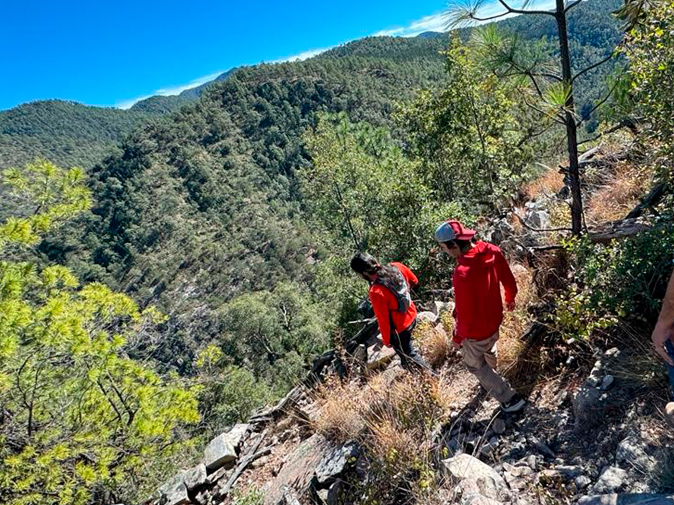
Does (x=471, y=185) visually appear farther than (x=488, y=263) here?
Yes

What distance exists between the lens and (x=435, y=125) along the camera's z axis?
10.4m

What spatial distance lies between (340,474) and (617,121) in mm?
3858

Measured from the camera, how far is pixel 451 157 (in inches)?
420

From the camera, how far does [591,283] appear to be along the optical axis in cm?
275

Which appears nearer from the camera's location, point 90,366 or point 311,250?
point 90,366

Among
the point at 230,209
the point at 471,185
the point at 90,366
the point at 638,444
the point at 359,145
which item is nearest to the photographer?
the point at 638,444

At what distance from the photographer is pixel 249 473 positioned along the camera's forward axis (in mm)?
4365

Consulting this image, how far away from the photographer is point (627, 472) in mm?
1912

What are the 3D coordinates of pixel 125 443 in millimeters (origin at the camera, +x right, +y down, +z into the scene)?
(-3293, 2978, 6408)

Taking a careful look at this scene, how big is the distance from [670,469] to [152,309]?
773cm

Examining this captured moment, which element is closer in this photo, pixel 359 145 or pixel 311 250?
pixel 359 145

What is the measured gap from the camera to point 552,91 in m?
2.87

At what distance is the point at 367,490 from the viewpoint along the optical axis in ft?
9.34

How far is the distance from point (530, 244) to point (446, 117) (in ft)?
21.8

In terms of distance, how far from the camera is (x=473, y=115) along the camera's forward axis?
9.93 meters

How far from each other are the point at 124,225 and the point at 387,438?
85065mm

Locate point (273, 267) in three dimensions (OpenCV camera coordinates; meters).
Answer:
(-9.21, 2.16, 59.40)

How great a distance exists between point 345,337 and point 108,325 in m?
4.27

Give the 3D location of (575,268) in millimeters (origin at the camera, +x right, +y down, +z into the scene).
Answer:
(2007, 134, 3331)

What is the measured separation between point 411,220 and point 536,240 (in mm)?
5211

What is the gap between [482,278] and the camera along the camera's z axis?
2.72 metres

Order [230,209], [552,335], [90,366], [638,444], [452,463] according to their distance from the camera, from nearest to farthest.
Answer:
[638,444] → [452,463] → [552,335] → [90,366] → [230,209]
